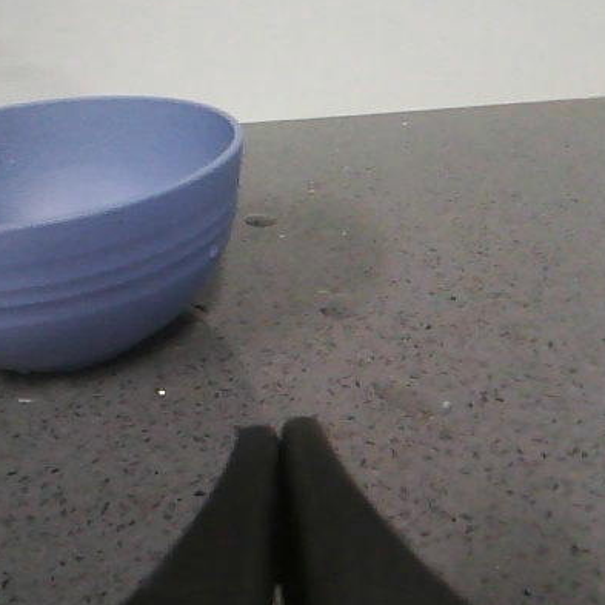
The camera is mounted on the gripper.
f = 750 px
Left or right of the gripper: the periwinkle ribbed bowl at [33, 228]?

left

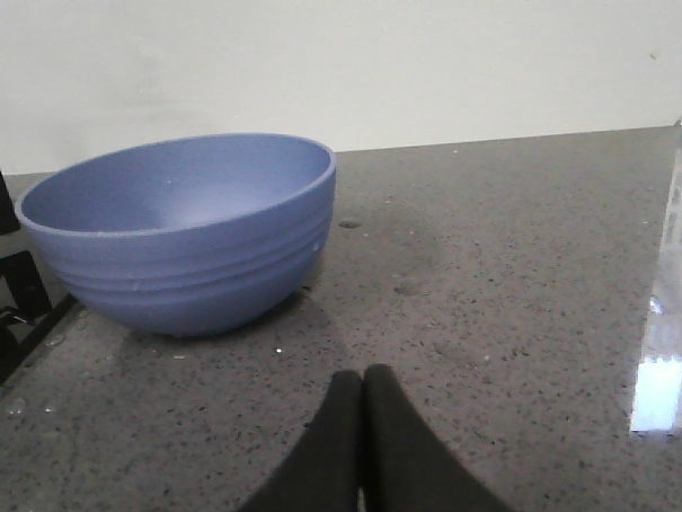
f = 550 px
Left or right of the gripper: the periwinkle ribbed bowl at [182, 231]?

left

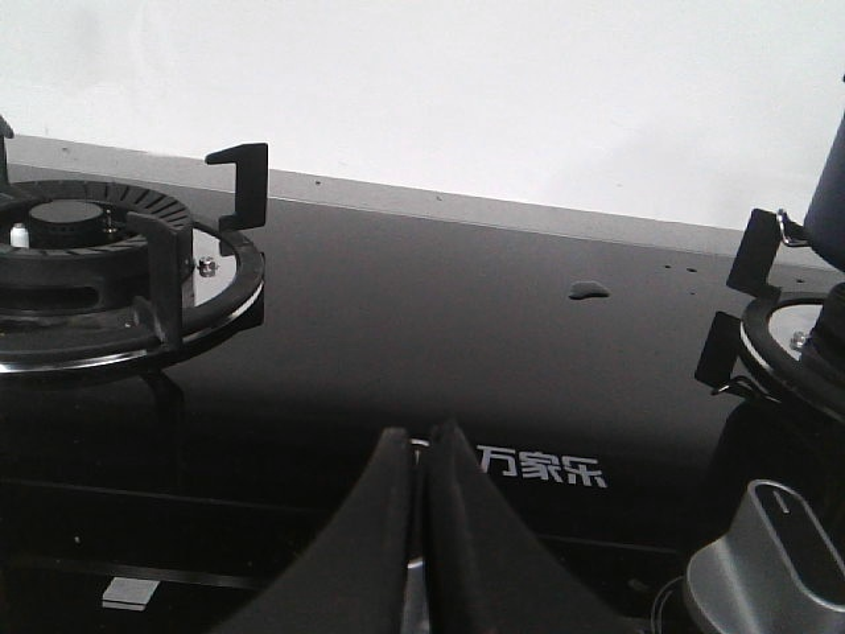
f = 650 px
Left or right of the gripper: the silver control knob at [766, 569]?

right

